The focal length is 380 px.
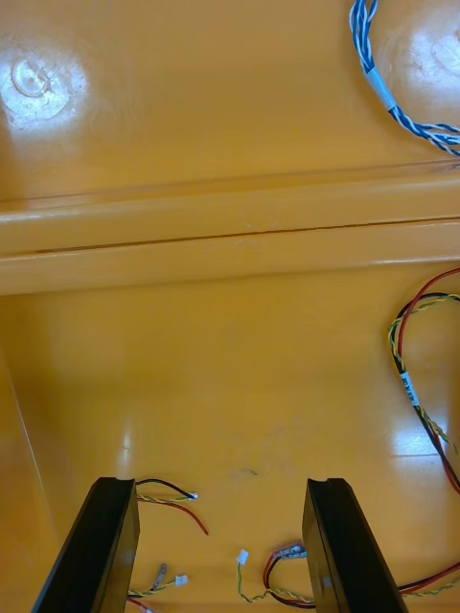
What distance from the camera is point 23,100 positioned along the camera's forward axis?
183mm

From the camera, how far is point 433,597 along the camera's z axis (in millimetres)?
271

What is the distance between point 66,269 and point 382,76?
16.5 cm

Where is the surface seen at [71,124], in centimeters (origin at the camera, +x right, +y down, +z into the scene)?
(-7.4, -9.0, 18.5)

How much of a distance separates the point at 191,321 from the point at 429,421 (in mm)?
154

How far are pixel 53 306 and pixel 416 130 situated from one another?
0.208 m

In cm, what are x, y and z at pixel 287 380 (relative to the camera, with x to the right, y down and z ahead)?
(3.8, 4.4, 22.3)

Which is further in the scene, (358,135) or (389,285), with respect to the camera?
(389,285)

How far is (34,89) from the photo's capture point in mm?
181

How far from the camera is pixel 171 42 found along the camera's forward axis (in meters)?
0.172

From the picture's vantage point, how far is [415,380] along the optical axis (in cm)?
21.9

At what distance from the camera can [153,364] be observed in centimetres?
22.3

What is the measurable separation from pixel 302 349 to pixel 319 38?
0.503 ft

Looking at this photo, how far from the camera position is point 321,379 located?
222 millimetres

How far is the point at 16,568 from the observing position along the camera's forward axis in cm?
23.0

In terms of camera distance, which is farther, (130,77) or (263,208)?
(130,77)

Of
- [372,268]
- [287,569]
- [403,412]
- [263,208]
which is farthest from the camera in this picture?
[287,569]
